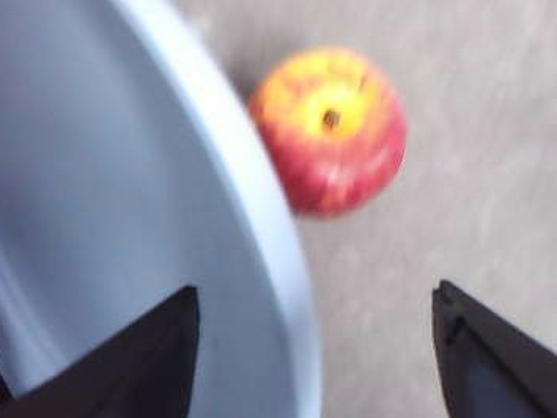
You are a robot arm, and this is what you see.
From the lens, pixel (54, 264) is about 23.6cm away.
Pixel (307, 151) lies at a distance from pixel (230, 96) of about 14.3cm.
Checking pixel (221, 360) against pixel (523, 22), the farther from the camera turns out to be pixel (523, 22).
